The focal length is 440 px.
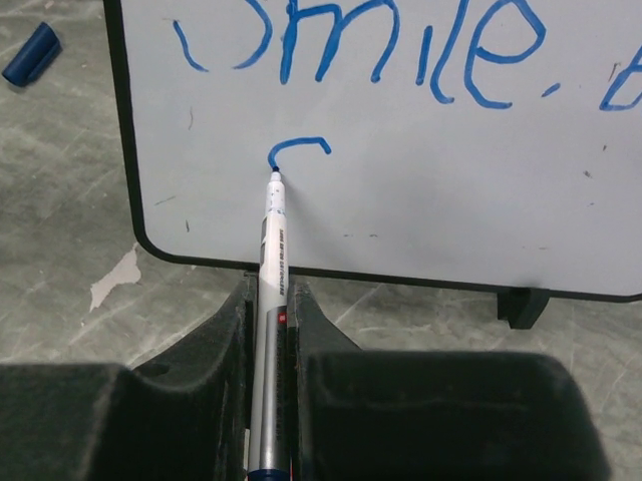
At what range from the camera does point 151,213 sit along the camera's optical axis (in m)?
0.209

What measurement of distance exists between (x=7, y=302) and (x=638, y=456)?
386mm

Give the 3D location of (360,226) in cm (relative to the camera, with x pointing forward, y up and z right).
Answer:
(22.1, 0.7, 2.0)

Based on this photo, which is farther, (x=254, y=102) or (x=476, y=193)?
(x=476, y=193)

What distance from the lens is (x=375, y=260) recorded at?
0.237m

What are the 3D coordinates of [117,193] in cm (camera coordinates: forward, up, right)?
(25.1, 2.8, -12.1)

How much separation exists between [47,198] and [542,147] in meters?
0.261

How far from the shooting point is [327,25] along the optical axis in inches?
6.14

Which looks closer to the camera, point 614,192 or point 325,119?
point 325,119

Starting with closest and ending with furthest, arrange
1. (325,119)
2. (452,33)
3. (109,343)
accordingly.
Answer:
(452,33)
(325,119)
(109,343)

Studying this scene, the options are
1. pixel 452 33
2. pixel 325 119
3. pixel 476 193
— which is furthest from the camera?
pixel 476 193

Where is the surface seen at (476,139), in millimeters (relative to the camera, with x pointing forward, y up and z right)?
(191, 44, 67)

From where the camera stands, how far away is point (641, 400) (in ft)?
0.950

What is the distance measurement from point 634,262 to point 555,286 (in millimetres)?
41

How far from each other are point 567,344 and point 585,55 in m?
0.190

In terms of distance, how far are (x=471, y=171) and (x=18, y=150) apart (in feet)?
0.828

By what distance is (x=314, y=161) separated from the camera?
194mm

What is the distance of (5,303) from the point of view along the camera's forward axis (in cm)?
22.7

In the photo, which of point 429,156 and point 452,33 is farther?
point 429,156

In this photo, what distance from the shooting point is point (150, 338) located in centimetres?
23.8

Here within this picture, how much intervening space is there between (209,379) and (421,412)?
0.044 metres

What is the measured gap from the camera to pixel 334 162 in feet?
0.641

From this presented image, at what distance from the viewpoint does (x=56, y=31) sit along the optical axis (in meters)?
0.265
